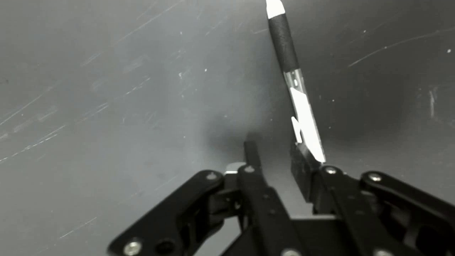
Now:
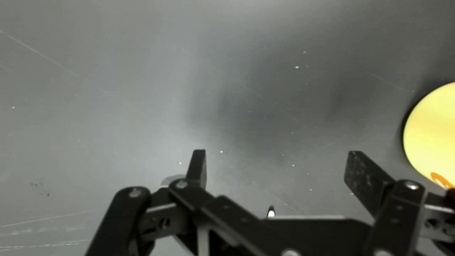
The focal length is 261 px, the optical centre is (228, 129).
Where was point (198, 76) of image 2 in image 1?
out of view
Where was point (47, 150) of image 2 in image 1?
out of view
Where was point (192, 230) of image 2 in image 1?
on the gripper
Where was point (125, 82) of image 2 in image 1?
out of view
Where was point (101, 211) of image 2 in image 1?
[65, 80]
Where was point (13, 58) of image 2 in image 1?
out of view
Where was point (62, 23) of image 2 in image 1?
out of view
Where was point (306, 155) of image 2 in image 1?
out of view
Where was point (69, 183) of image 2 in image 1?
[21, 57]
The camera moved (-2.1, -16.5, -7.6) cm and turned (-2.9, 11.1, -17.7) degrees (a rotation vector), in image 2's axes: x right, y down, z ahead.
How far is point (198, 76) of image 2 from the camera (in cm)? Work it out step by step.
In image 1: out of view, so can't triangulate
Depth by eye ≈ 21.6 cm
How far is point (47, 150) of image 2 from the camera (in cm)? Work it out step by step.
In image 1: out of view, so can't triangulate
Depth by eye ≈ 23.3 cm
